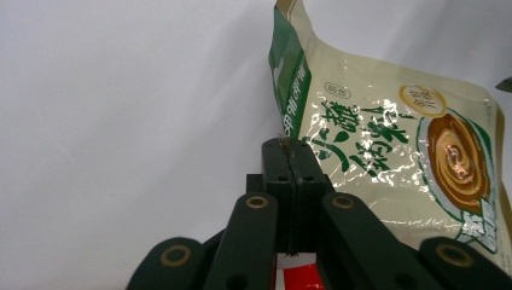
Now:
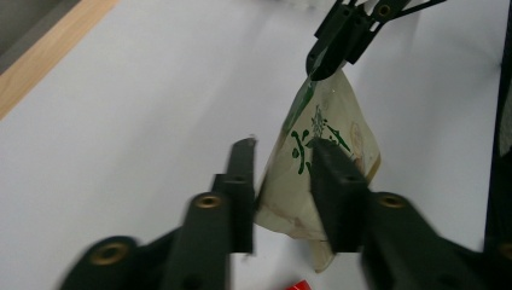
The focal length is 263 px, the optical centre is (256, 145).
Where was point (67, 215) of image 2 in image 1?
[14, 71]
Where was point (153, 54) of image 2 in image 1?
out of view
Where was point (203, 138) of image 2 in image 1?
[255, 17]
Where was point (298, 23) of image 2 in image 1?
out of view
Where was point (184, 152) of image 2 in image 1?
[223, 29]
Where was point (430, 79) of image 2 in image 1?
out of view
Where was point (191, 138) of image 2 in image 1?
[236, 13]
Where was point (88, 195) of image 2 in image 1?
[58, 51]
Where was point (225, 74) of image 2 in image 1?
out of view
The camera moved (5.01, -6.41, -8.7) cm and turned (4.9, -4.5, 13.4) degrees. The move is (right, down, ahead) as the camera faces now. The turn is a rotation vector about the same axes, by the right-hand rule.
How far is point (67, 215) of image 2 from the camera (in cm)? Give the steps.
Match in image 1: (14, 71)
Lens distortion: small
Without the rotation = (14, 71) rotated by (-4.9, 4.5, -13.4) degrees = (45, 150)
Shift in y = 150 − 215 = -65 px
Pixels from centre = 150 − 145 = 5 px
Depth = (focal length × move down − pixels from centre × move ahead) ÷ shift = (263 × (-6.41) − 5 × (-8.7)) ÷ (-65) = (-1685.83 − (-43.5)) ÷ (-65) = -1642.33 ÷ (-65) = 25.3 cm
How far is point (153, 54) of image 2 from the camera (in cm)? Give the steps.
Match in image 1: out of view, so can't triangulate
Depth ≈ 32.9 cm
